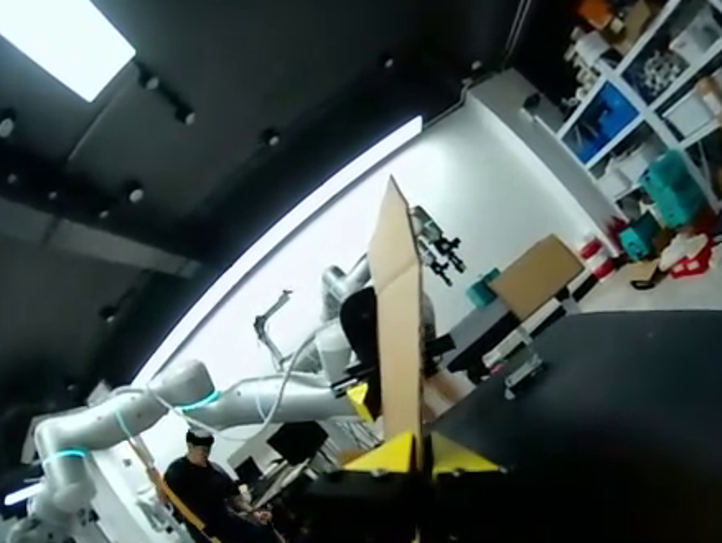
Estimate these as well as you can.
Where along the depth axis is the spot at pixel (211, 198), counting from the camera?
About 11.0 ft
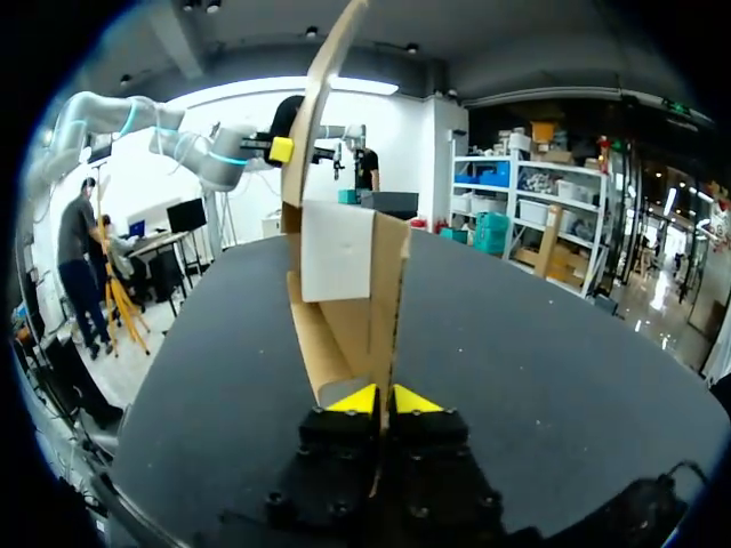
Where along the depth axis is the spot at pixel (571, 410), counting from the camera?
About 0.5 ft
